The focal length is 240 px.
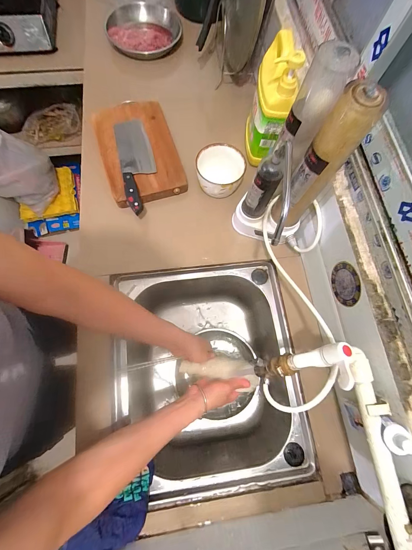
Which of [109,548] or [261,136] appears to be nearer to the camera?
[109,548]

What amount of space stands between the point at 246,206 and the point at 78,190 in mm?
1347

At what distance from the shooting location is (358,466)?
44.4 cm

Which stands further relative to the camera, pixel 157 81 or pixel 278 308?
pixel 157 81

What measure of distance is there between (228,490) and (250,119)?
76.6 centimetres

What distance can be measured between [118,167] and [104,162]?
4.2cm

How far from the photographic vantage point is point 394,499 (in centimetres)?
31.7

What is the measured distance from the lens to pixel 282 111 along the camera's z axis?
1.539 ft

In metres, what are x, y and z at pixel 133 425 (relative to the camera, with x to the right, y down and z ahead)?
(-0.121, 0.251, 0.403)

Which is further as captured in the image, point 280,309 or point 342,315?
point 342,315

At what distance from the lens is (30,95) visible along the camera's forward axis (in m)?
1.093

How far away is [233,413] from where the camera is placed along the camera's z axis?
608 mm

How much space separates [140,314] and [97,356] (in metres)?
0.131

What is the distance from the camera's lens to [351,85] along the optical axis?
28.2 cm

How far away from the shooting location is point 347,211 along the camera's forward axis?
0.411 meters

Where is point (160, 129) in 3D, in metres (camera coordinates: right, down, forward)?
(-0.117, -0.373, 0.620)

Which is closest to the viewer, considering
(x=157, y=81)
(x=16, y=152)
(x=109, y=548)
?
(x=109, y=548)

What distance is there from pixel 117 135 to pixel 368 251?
0.617 meters

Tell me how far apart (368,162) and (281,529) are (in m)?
0.616

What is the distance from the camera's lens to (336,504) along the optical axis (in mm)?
416

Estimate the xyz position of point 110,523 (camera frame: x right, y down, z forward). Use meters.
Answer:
(-0.151, 0.393, 0.382)

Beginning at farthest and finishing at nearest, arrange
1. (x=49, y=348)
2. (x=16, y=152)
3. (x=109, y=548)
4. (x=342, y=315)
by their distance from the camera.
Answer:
(x=16, y=152) → (x=342, y=315) → (x=49, y=348) → (x=109, y=548)

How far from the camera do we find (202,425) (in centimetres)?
60.3
